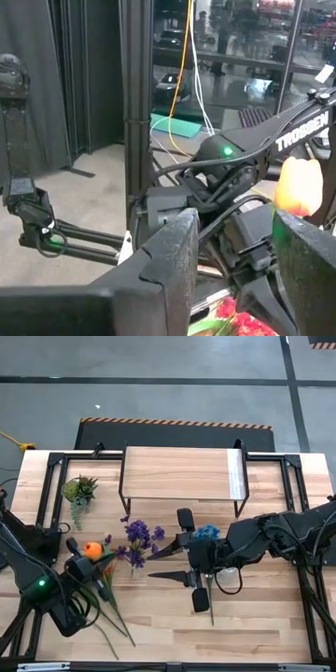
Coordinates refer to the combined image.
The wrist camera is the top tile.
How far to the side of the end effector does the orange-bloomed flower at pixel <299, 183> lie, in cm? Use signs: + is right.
5.7
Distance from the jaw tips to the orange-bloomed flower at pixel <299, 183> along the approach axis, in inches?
4.7
